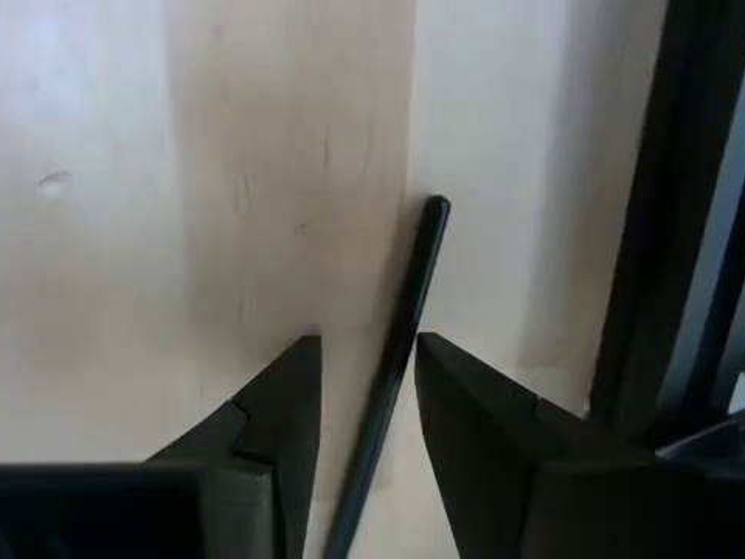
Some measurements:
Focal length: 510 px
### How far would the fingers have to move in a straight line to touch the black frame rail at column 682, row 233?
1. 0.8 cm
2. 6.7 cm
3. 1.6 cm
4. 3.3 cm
2

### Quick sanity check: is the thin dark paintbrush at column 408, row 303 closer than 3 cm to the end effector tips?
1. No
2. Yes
2

